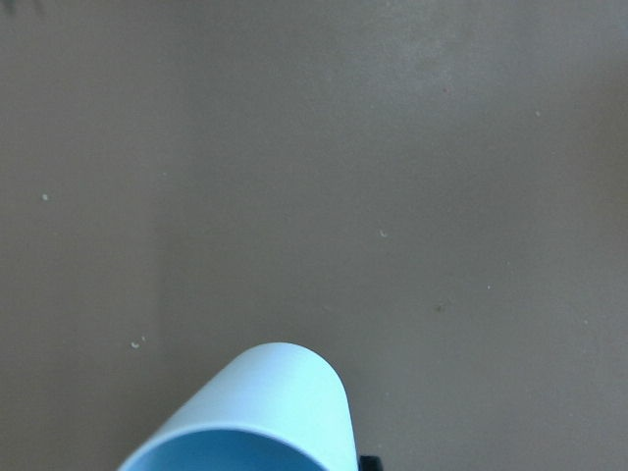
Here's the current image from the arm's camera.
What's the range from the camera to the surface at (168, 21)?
22.2 cm

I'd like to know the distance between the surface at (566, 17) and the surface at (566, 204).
8.9 cm

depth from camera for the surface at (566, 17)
21.5 cm

